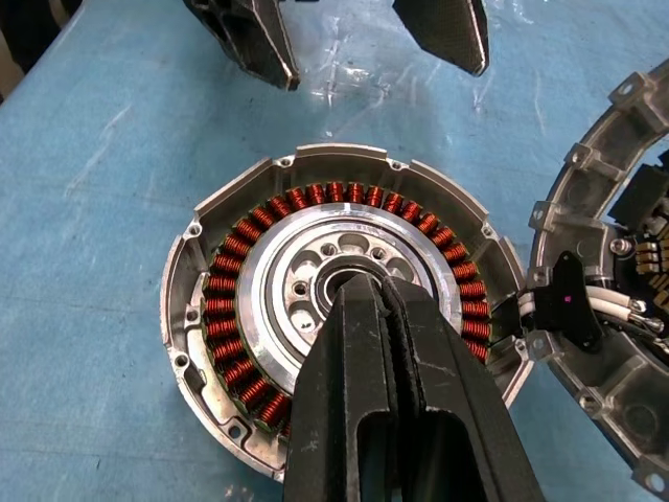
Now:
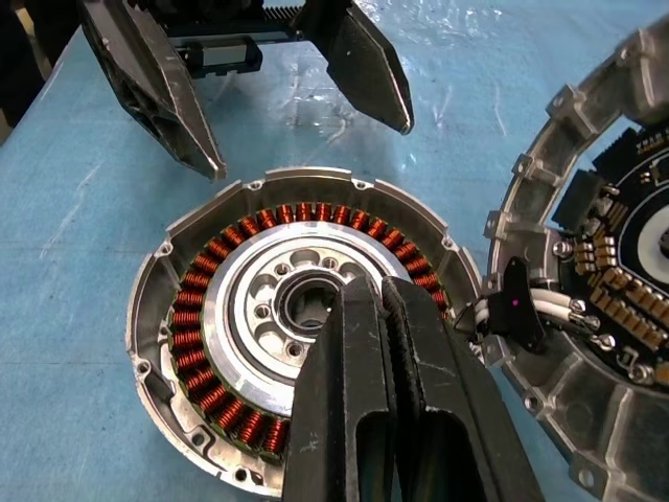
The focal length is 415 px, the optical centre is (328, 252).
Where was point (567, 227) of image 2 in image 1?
[624, 223]
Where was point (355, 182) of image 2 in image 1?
[391, 162]
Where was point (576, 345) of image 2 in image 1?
[638, 347]
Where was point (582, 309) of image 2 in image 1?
[642, 309]
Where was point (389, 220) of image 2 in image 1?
[424, 203]
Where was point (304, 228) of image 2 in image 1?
[336, 210]
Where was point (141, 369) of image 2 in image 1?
[179, 362]
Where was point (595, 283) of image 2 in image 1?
[658, 285]
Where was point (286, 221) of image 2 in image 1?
[318, 202]
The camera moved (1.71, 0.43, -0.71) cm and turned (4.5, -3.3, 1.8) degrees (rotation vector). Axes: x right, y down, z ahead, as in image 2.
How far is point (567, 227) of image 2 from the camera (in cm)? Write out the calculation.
Match in image 1: (624, 223)
Lens distortion: small
Corrected for the turn = (624, 223) rotated by (-4.5, 3.3, -1.8) degrees = (660, 245)
Shift in x = 660 - 567 = 93 px
Pixels from centre = 660 - 328 = 332 px
Depth = (focal length × move right - pixels from centre × move ahead) / shift = (415 × 1.71 - 332 × (-0.71)) / 93 = (709.65 - (-235.72)) / 93 = 945.37 / 93 = 10.2 cm
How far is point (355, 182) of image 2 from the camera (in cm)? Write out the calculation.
Match in image 1: (391, 162)
Lens distortion: small
Corrected for the turn = (391, 162) rotated by (-4.5, 3.3, -1.8) degrees = (412, 193)
Shift in x = 412 - 355 = 57 px
Pixels from centre = 412 - 328 = 84 px
Depth = (focal length × move right - pixels from centre × move ahead) / shift = (415 × 1.71 - 84 × (-0.71)) / 57 = (709.65 - (-59.64)) / 57 = 769.29 / 57 = 13.5 cm
